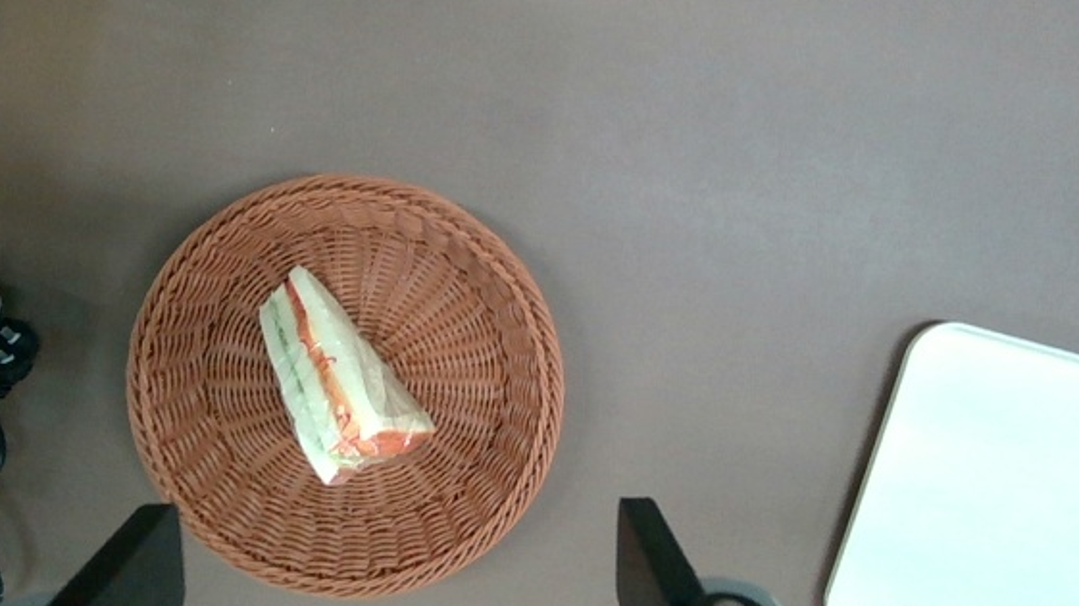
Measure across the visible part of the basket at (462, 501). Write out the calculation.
True size ≈ 29.4 cm
Edge pixels: (218, 212), (476, 557)
Size in the image = √((476 − 218)² + (557 − 212)²) = 431 px
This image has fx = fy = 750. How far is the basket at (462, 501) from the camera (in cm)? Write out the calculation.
Depth = focal length × true size ÷ size in the image = 750 × 29.4 ÷ 431 = 51.2 cm
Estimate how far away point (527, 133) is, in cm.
54.1
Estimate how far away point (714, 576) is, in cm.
58.3
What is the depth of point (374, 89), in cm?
53.3
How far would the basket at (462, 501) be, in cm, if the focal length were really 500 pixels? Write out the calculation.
Depth = focal length × true size ÷ size in the image = 500 × 29.4 ÷ 431 = 34.1 cm
